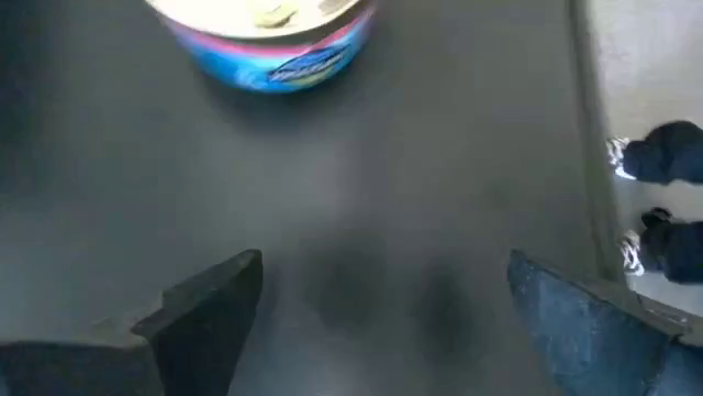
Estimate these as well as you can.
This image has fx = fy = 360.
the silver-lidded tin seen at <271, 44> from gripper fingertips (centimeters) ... 7
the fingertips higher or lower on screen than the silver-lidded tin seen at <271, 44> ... lower
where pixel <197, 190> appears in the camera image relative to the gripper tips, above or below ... above
